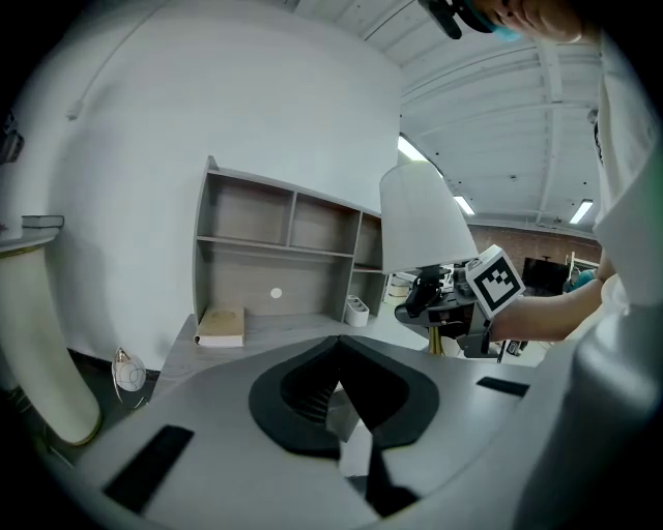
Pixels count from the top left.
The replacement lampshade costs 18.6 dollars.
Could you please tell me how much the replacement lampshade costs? 18.6 dollars
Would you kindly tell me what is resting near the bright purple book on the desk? The book-like object on the desk is actually tan or beige, not bright purple.
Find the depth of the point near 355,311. 0.751 m
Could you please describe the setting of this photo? It is an indoor room with white walls, a white ceiling and a desk with a shelf unit on it.
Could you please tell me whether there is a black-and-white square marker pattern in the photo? Yes, there is.
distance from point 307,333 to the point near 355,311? 0.263 m
